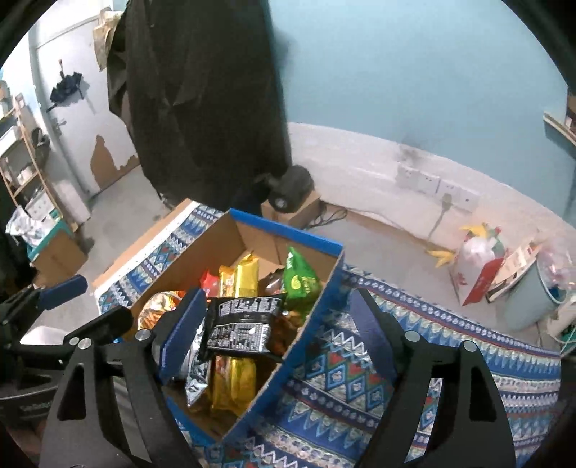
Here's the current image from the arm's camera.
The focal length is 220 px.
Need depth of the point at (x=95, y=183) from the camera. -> 173.2 cm
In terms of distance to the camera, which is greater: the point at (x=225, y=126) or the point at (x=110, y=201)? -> The point at (x=110, y=201)
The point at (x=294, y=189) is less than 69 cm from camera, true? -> Nope
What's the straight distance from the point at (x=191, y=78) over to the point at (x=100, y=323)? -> 66.2 cm
